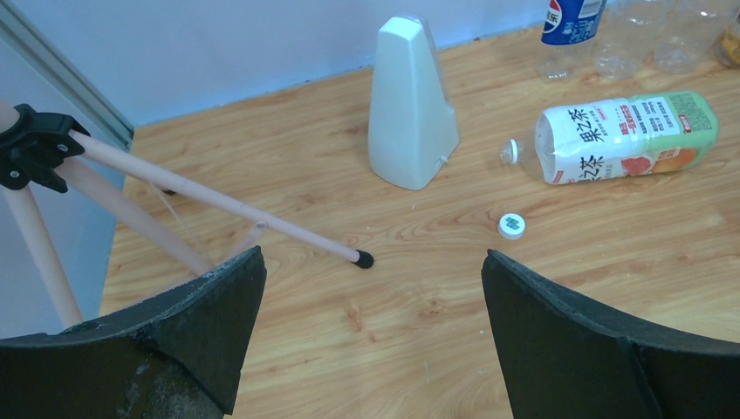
Compared with the jaws, the white tapered block is off to the right.
The axial distance from the jaws to the white tapered block is 262 millimeters.
Centering the tool tip on the white cap at pixel (512, 224) calls for a sideways translation of 161 millimeters to the right.
With the gripper as reference, the larger bottle at pixel (646, 134) sits to the right.
